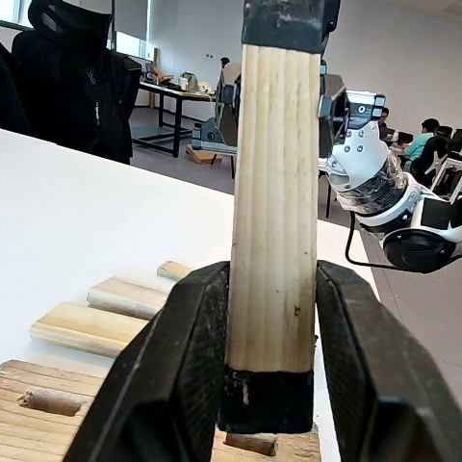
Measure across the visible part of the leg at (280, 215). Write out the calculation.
True span: about 2.7 cm
Edges: (234, 213), (316, 218)
Span in the image = sqrt((316 - 234)^2 + (218 - 213)^2) = 82 px
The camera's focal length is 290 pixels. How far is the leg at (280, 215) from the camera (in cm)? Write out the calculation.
Distance from the camera = focal length * true span / span in the image = 290 * 2.7 / 82 = 9.5 cm
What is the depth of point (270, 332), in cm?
9.0
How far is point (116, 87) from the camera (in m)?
1.032
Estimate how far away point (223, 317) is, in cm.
8.8
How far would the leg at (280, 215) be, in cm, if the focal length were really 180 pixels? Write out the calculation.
Distance from the camera = focal length * true span / span in the image = 180 * 2.7 / 82 = 5.9 cm
